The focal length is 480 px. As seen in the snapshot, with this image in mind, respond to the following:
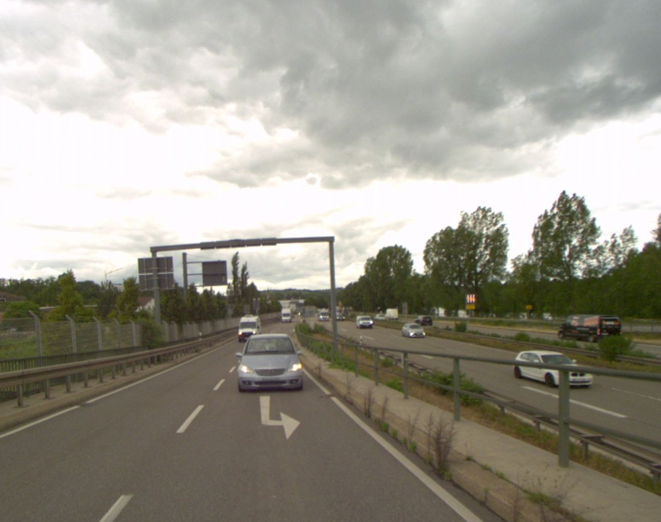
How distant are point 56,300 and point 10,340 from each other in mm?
7029

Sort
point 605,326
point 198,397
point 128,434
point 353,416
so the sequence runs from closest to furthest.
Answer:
point 128,434
point 353,416
point 198,397
point 605,326

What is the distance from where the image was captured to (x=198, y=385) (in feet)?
50.1

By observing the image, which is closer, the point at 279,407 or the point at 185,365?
the point at 279,407

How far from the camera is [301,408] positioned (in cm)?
1023

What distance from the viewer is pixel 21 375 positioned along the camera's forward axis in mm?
10462

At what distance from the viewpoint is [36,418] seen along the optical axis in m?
8.67

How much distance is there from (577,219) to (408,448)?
262ft

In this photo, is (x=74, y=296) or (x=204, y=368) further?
(x=204, y=368)

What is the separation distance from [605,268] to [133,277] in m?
71.2

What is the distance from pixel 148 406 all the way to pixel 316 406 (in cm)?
415

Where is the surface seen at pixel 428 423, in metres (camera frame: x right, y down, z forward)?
(1.51, 2.63, 7.82)

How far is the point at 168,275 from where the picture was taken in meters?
29.7

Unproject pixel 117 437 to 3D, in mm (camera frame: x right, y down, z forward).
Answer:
(-3639, 2939, 7353)

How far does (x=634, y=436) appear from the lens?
1477 cm

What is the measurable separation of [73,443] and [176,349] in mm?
20357

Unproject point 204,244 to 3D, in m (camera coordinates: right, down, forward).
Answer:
(-8.08, -1.03, 29.73)

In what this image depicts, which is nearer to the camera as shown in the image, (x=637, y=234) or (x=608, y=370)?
(x=608, y=370)

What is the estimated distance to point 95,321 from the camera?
17169 millimetres

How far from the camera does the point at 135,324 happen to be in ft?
72.0

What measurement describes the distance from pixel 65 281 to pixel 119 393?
6.57 meters

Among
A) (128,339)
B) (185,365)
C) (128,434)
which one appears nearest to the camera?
(128,434)

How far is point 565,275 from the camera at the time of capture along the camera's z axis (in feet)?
256
